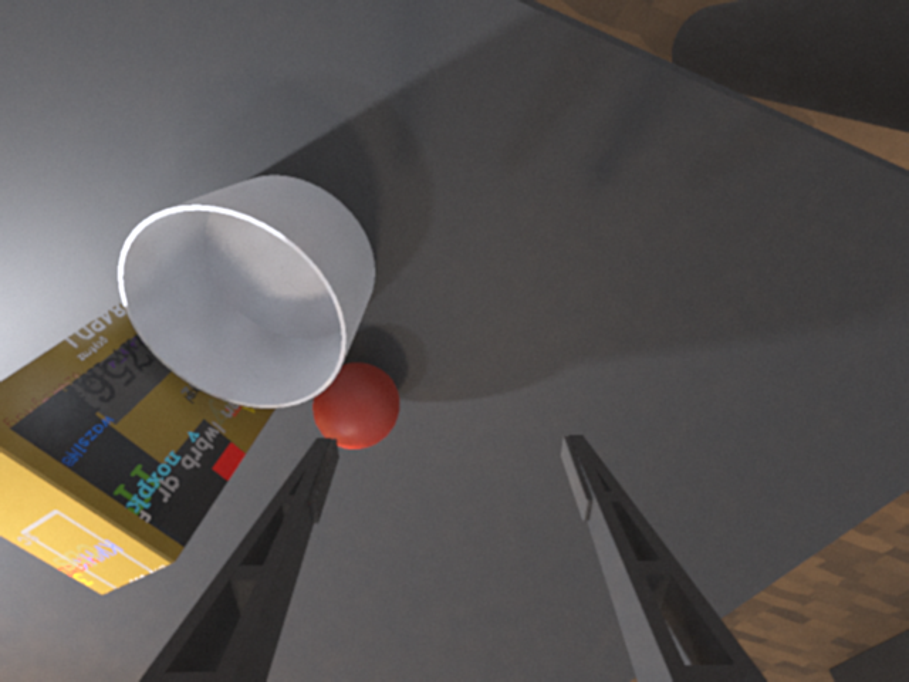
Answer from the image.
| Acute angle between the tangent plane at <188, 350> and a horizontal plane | 87 deg |
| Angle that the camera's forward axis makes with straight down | 33 deg |
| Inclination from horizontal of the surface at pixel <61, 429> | 90 deg |
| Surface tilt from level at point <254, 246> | 0 deg |
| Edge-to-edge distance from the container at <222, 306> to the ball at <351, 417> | 10 mm |
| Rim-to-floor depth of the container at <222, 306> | 44 mm |
